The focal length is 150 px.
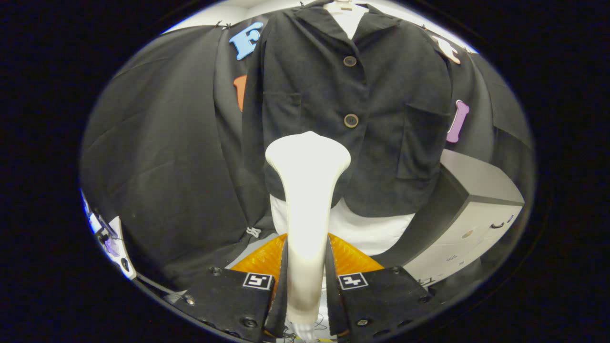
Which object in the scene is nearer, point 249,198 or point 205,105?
point 205,105

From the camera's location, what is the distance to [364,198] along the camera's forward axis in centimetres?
27.8

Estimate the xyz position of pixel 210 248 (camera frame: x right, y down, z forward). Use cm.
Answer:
(-96.0, 83.9, 107.3)

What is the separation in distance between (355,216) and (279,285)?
0.903 feet

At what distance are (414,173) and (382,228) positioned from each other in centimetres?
16.7

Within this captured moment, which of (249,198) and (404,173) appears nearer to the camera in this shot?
(404,173)

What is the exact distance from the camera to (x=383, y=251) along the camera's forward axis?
343 millimetres

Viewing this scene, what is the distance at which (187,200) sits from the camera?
0.73 metres

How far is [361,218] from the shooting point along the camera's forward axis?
309mm

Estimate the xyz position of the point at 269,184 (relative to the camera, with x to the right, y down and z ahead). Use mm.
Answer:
(-87, 27, 322)

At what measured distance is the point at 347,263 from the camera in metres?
0.09

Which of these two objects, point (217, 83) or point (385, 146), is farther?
point (217, 83)

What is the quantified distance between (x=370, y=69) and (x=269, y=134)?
0.744 ft

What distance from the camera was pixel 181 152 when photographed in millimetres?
591

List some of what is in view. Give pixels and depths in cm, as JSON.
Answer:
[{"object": "black jacket", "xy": [352, 119], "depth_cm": 22.1}, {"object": "white garment steamer", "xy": [307, 190], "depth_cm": 12.9}]

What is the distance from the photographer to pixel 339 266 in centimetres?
8.4

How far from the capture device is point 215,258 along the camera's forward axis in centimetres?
116.0

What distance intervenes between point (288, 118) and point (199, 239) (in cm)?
136.8
